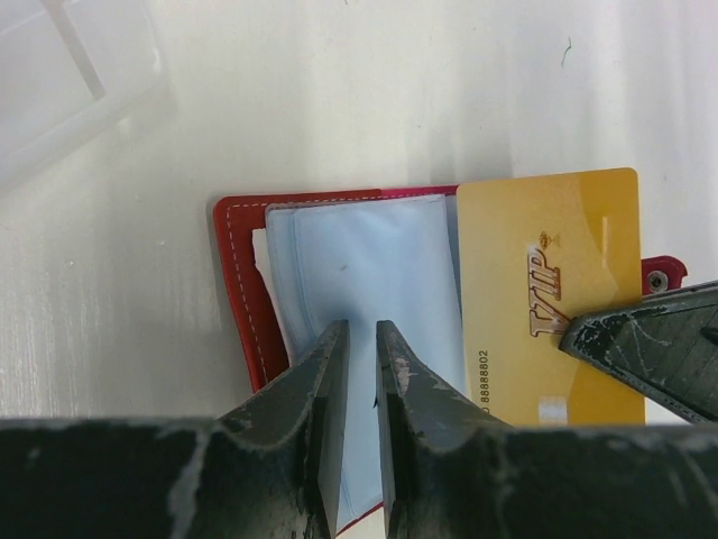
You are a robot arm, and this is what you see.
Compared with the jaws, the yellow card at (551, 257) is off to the right.
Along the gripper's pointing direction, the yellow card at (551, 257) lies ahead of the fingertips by 1.9 centimetres.
